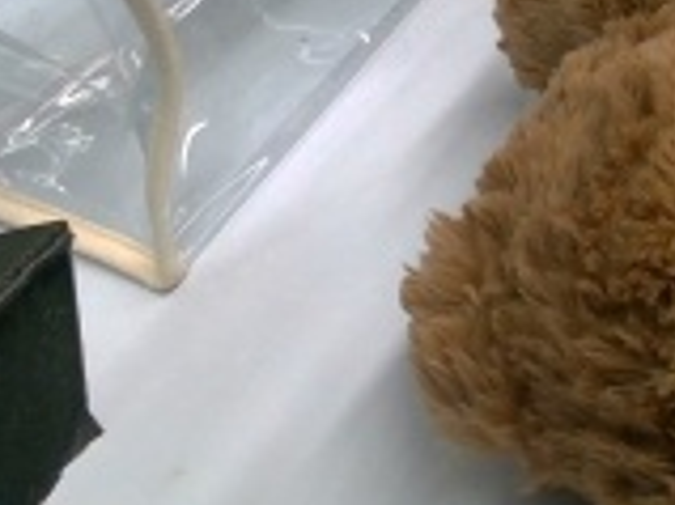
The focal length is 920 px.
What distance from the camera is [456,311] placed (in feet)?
0.649

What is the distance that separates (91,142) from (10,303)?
0.283 m

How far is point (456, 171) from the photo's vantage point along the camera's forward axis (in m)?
0.312

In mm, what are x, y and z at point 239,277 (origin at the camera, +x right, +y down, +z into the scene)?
(-31, 8, 298)

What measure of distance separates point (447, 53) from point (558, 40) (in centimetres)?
10.2

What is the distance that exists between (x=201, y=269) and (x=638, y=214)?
0.178 metres

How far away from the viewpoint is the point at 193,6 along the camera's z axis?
0.398 metres

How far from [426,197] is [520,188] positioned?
11.9 centimetres

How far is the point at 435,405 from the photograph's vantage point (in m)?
0.200

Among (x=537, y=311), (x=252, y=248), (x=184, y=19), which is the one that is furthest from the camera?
(x=184, y=19)

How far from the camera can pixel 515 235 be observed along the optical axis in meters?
0.183

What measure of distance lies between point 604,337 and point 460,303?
4.4 cm

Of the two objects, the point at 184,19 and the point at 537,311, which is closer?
the point at 537,311

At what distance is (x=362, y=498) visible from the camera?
0.244m

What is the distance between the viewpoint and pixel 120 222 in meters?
0.322

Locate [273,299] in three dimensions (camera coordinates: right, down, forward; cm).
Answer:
(-1.9, 1.4, 29.0)

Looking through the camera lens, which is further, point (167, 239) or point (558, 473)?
point (167, 239)

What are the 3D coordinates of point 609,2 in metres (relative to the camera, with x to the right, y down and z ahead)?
(0.067, -0.062, 0.219)

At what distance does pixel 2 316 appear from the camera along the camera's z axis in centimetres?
7.9

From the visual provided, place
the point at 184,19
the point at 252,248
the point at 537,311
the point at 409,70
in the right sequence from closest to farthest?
1. the point at 537,311
2. the point at 252,248
3. the point at 409,70
4. the point at 184,19

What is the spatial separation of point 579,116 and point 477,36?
7.30 inches

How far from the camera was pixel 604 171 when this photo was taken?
0.164 m

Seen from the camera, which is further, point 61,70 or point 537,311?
point 61,70
